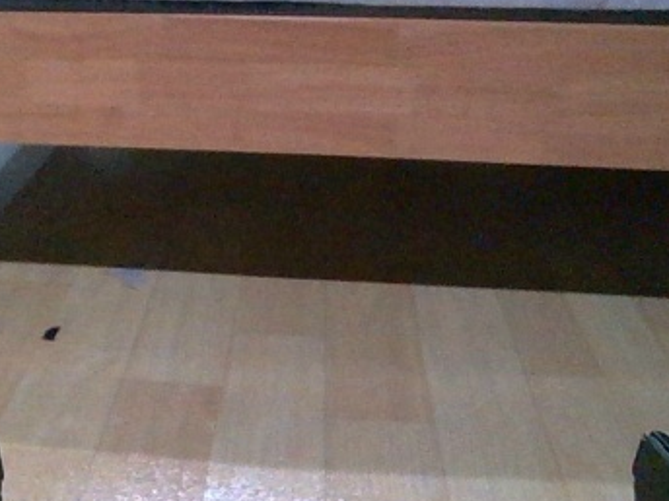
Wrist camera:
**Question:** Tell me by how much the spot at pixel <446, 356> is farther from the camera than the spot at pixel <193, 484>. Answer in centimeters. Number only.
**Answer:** 22.3

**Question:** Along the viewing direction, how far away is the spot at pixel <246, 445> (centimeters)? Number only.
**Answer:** 86.0

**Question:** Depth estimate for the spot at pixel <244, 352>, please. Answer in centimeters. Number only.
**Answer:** 100.6

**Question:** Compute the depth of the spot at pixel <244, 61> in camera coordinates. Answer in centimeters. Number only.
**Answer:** 92.5

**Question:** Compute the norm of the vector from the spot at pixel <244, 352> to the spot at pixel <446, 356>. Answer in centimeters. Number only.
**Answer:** 26.4

